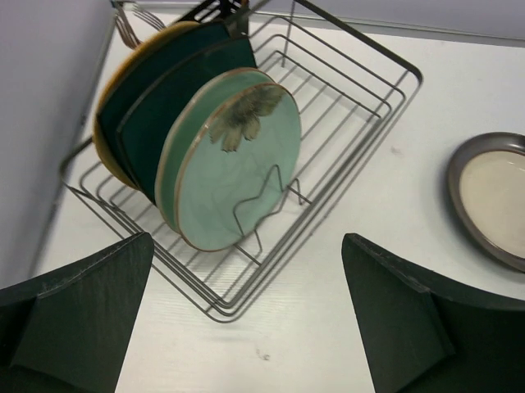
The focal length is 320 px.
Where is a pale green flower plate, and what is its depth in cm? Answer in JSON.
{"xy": [238, 164], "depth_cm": 33.0}
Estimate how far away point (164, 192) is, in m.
0.285
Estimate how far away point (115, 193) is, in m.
0.441
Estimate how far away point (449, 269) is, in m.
0.427
